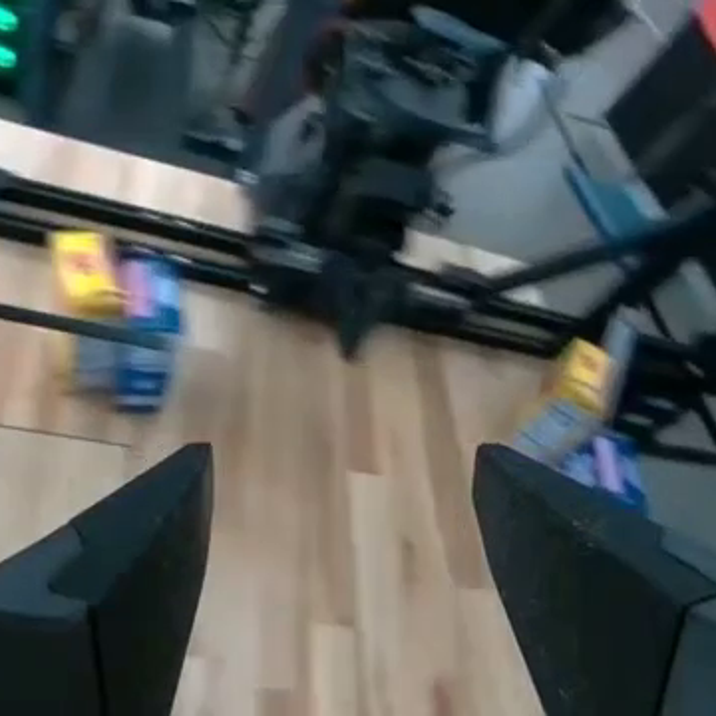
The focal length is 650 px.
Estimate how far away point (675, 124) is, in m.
3.22
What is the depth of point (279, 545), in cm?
53.7
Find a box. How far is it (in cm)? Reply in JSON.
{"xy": [88, 297], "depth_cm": 47.8}
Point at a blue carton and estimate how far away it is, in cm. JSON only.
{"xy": [146, 275], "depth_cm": 51.5}
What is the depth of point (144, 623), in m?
0.07
